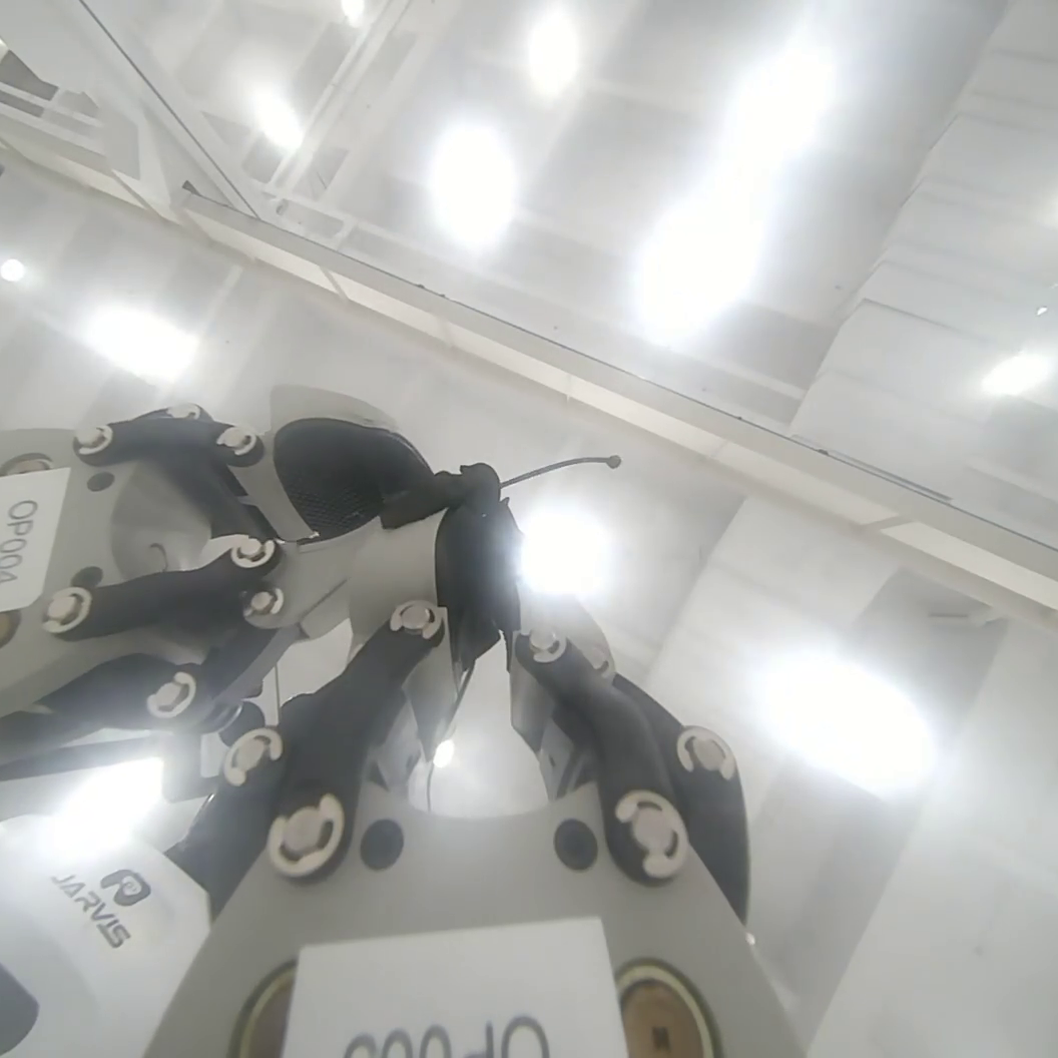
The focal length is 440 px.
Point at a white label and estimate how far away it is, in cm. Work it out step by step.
Pixel: (533, 990)
Edges: (294, 988), (614, 988)
Apparent span = 614 - 294 = 320 px
True span ≈ 3.6 cm
Distance from the camera = focal length * true span / apparent span = 440 * 3.6 / 320 = 5.0 cm
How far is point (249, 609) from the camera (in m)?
0.114
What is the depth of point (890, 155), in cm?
420.8
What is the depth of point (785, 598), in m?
4.843
